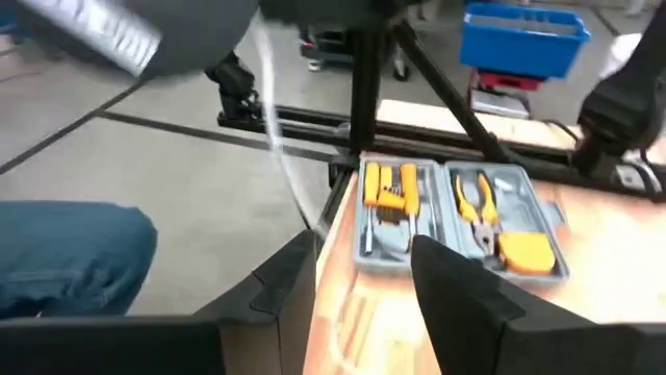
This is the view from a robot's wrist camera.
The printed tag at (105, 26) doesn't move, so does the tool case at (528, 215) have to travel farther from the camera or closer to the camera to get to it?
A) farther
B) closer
B

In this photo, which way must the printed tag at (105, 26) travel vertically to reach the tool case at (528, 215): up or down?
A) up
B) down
B

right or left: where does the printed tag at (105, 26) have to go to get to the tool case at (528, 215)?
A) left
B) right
B

